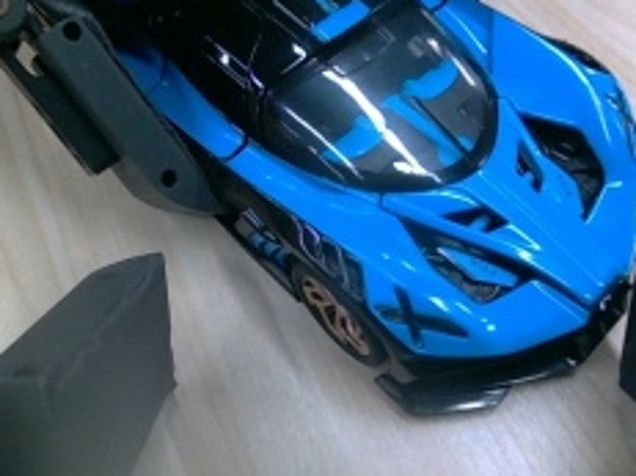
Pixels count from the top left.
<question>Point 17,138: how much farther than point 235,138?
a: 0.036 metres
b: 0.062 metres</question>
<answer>a</answer>
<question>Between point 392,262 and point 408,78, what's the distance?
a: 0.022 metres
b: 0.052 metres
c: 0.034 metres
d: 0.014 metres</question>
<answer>c</answer>
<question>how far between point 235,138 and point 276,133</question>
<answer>0.008 metres</answer>
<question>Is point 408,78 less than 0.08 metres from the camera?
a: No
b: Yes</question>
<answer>a</answer>
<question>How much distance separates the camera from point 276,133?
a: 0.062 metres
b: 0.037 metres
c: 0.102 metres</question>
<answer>c</answer>
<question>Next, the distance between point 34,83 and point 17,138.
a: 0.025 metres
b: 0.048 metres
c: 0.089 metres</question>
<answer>b</answer>
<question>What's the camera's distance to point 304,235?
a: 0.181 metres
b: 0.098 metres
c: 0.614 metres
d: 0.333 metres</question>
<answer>b</answer>
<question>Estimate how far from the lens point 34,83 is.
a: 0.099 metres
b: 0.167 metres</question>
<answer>a</answer>
